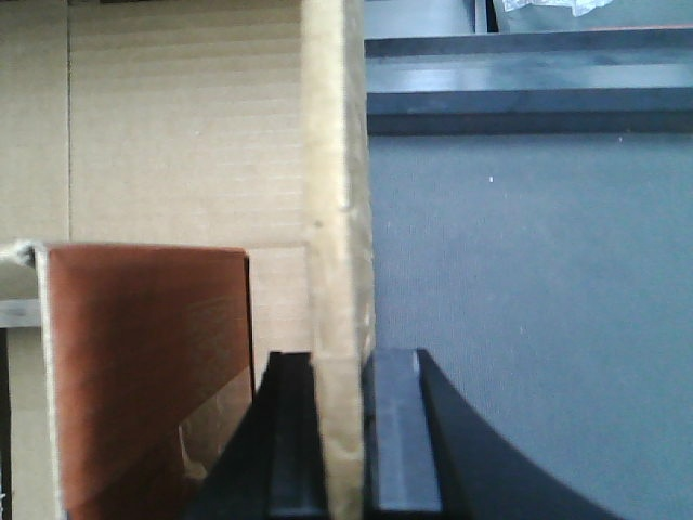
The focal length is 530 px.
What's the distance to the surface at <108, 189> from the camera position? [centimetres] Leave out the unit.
27.8
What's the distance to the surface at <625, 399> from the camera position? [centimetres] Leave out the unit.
49.8
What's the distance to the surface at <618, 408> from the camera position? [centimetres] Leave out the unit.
49.4
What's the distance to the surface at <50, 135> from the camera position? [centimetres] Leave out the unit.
28.4
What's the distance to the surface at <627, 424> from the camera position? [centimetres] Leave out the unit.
48.6
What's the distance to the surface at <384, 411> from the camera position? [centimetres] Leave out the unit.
8.7
